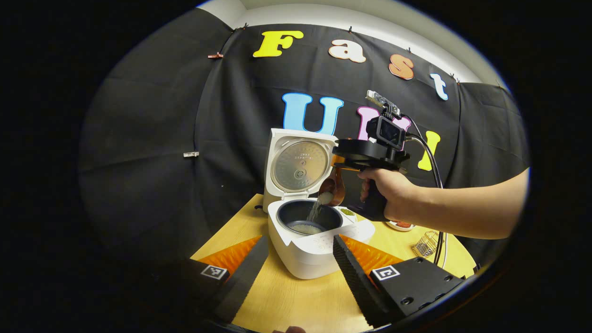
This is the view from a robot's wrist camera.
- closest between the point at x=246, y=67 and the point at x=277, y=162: the point at x=277, y=162
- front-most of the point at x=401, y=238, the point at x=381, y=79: the point at x=401, y=238
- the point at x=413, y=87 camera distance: 63.4 centimeters
